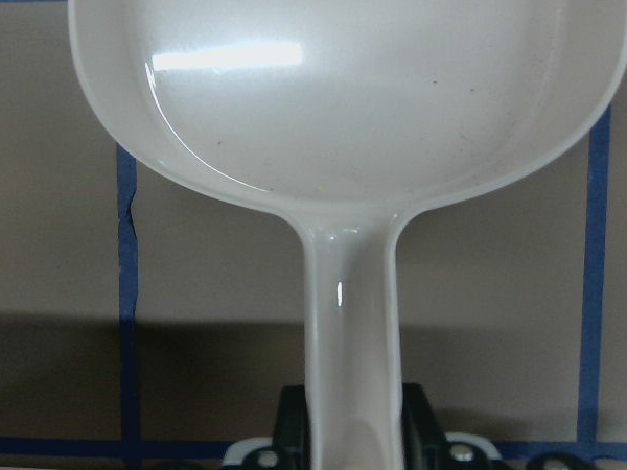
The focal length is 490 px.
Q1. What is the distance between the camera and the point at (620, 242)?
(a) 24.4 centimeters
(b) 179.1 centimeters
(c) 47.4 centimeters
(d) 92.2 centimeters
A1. a

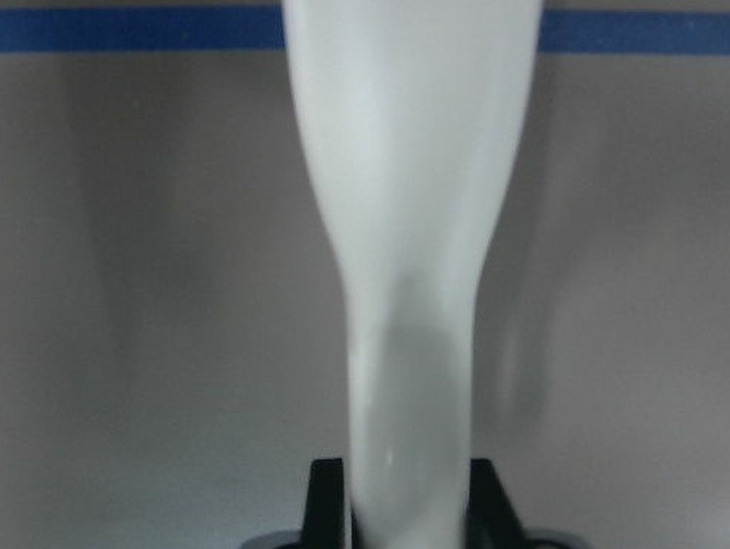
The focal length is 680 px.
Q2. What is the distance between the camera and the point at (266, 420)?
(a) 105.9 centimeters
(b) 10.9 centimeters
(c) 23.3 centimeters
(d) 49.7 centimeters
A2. c

